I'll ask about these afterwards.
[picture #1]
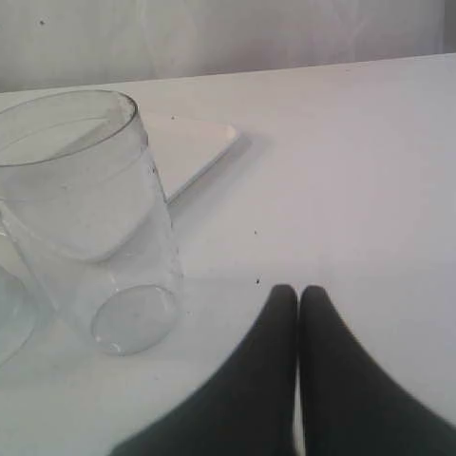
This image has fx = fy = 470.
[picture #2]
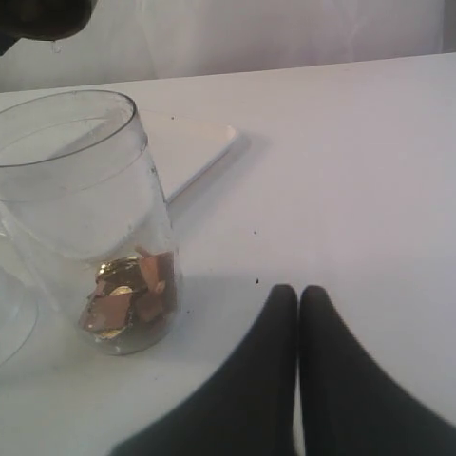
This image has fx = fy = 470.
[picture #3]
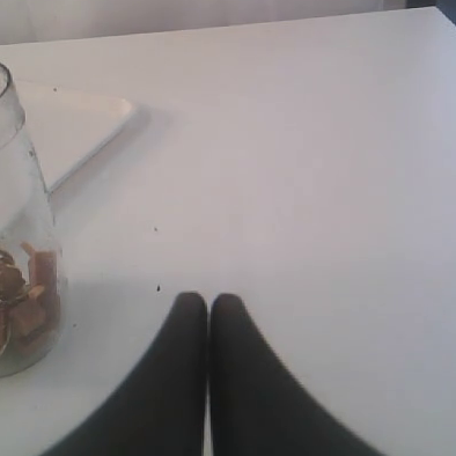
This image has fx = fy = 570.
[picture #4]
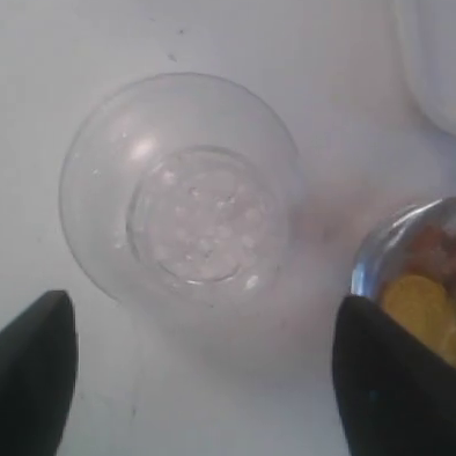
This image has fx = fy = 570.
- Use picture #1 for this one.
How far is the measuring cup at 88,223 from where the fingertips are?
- about 15.6 cm
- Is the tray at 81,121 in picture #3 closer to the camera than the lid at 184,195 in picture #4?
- no
